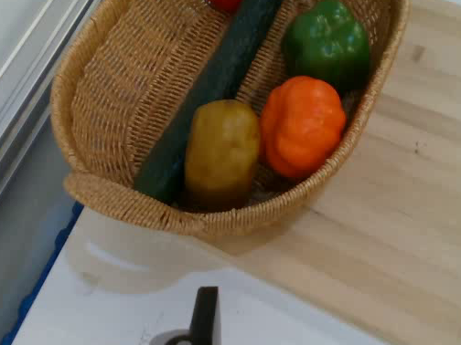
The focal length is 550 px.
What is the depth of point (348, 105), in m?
0.508
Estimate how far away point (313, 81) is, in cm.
44.3
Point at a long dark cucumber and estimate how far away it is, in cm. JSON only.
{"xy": [160, 176], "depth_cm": 45.6}
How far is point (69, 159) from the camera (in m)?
0.432
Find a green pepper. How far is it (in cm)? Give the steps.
Pixel: (325, 44)
Edge pixels: (287, 28), (369, 57)
Size in the image = sqrt((369 - 287)^2 + (57 - 28)^2) = 87 px
Real size: about 7.4 cm
Distance from the camera = focal length * real size / size in the image = 550 * 7.4 / 87 = 46.8 cm
